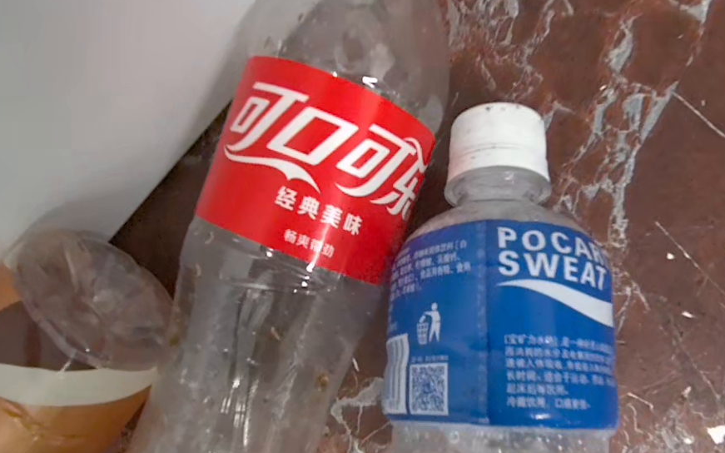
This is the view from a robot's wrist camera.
[request] What is the distance between the camera and the red-label bottle seen at x=310, y=164, in mm?
[reply] About 147 mm from the camera.
[request] Find the distance between pixel x=206, y=240 and the camera. I need it in mm.
[reply] 155 mm from the camera.
[request] Give the range difference of pixel x=695, y=198 relative to pixel x=82, y=345. I need it in mm.
[reply] My estimate is 27 mm.
[request] Distance from camera to pixel x=84, y=10: does it exceed 300 mm? Reply YES or NO.
[reply] NO.
[request] Give me the range from the camera to pixel x=589, y=126. I need it in mm.
[reply] The depth is 193 mm.
[request] Is distance camera to pixel x=310, y=327 smaller than 300 mm? Reply YES or NO.
[reply] YES.
[request] How far back from the lens is pixel x=84, y=250, in mm?
[reply] That's 182 mm.
[request] What's the as-the-crow-flies distance from pixel x=206, y=240 to the red-label bottle seen at x=310, y=164, in mm?
[reply] roughly 35 mm
